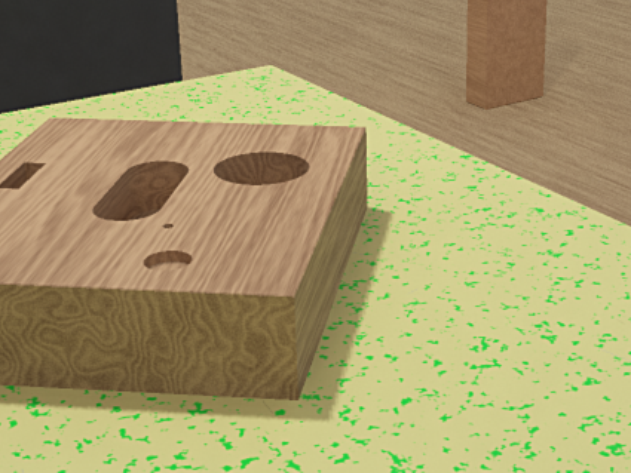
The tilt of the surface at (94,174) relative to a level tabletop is 0°.
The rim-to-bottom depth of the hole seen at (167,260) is 0.5 cm.
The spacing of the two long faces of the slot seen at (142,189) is 3.2 cm.
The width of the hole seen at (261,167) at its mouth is 4.9 cm.
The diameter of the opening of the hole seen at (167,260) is 2.1 cm.
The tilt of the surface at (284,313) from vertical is 0°.
